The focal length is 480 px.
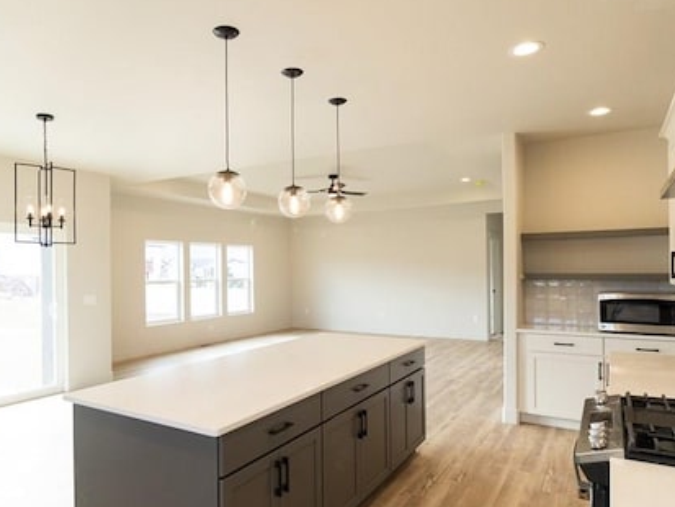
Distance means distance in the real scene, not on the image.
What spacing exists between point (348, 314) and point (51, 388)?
6.56 metres

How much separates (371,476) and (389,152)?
13.1 feet

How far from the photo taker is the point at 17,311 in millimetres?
5210

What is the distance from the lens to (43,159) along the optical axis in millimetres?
5220

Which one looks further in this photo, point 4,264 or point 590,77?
point 4,264

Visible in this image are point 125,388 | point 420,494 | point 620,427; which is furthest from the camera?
point 420,494

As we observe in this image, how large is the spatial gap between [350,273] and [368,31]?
327 inches

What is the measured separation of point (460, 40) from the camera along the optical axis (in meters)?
2.85

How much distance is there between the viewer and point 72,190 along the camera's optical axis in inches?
224

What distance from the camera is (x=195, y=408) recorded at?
1904 millimetres

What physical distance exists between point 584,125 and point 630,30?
1841 millimetres

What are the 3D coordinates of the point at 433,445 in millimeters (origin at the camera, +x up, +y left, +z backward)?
(-1605, -786, -4007)

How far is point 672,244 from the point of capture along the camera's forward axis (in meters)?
3.16

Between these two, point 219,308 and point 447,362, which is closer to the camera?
point 447,362

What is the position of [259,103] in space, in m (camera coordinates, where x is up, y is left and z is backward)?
(1.14, 0.62, -3.74)

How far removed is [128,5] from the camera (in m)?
2.31

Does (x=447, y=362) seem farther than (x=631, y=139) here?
Yes

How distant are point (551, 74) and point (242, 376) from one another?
9.10ft

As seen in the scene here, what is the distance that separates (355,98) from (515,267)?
2.19 m

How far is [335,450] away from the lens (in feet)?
8.19

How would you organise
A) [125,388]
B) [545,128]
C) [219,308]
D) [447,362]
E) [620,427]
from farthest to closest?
[219,308], [447,362], [545,128], [125,388], [620,427]

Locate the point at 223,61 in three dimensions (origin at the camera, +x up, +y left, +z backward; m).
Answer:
(1.16, 0.71, -2.97)

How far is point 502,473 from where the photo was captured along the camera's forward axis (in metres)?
3.48
